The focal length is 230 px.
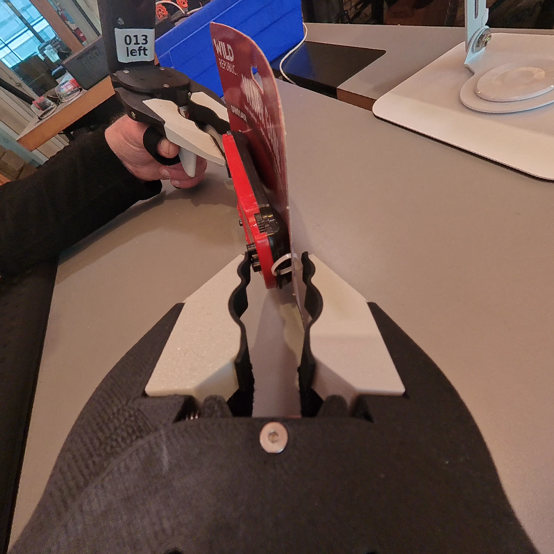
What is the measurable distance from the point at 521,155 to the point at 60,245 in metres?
0.561

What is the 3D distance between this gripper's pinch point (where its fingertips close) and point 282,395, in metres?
0.099

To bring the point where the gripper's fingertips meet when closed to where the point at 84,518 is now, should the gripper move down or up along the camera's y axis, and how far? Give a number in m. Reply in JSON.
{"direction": "down", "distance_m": 0.056}

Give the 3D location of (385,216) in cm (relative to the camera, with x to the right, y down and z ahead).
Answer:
(9.7, -5.4, 20.7)

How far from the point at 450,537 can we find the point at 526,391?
0.441ft

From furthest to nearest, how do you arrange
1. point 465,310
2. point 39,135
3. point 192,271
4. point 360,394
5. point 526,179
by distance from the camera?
point 39,135 > point 192,271 > point 526,179 > point 465,310 > point 360,394

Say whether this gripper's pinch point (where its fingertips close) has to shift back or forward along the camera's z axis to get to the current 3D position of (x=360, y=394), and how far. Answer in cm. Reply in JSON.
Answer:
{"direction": "back", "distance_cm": 9.0}

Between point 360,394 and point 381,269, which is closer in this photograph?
point 360,394

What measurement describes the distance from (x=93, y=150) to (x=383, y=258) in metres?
0.381

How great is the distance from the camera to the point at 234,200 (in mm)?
300

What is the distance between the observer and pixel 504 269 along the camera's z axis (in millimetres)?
154

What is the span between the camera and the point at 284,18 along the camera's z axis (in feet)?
1.497

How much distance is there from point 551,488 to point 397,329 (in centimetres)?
11.4

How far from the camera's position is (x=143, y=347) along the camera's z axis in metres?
0.074

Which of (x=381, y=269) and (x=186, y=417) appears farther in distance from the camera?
(x=381, y=269)

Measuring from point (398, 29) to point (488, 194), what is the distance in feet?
1.248

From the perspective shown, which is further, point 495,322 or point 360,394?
point 495,322

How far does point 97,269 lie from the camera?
1.096 feet

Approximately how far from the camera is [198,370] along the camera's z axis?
2.64 inches

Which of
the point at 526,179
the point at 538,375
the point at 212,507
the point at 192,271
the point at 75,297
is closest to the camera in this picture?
the point at 212,507

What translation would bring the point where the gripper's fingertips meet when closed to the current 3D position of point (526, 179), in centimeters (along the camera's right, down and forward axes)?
(19.1, -6.1, 2.6)

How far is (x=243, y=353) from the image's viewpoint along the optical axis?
7.4 centimetres

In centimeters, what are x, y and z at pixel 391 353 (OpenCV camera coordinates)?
(3.6, 2.4, 7.3)

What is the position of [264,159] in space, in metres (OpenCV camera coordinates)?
(-0.008, -0.079, 0.156)

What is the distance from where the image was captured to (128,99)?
22.0 cm

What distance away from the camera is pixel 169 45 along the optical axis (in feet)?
1.787

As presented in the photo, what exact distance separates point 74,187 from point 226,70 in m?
0.293
